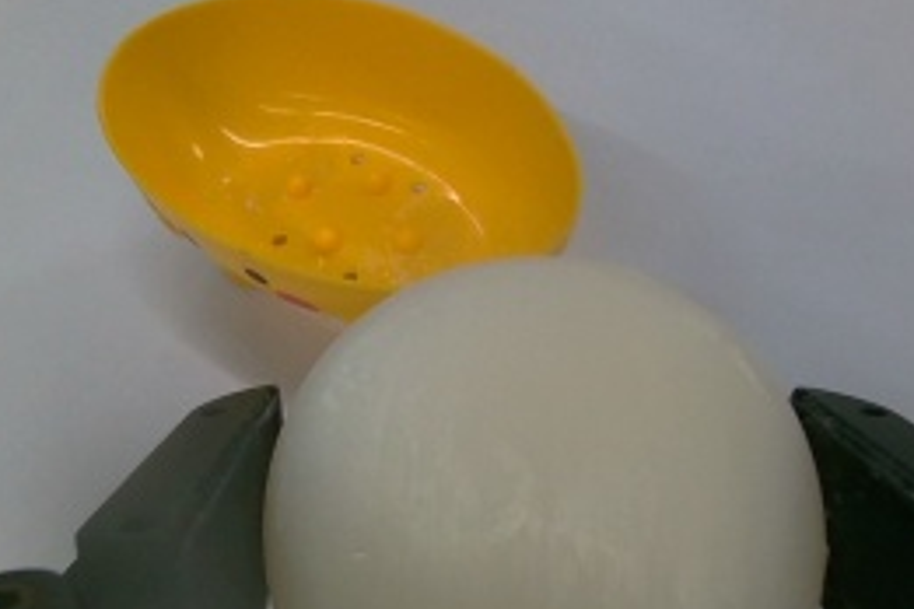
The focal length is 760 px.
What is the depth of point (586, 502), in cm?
6.9
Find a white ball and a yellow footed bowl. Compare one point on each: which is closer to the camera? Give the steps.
White ball: at (548, 523), depth: about 6.8 cm
Yellow footed bowl: at (337, 145), depth: about 20.5 cm
Depths: 6.8 < 20.5
Answer: white ball
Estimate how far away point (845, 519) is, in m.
0.081
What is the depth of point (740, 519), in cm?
7.2
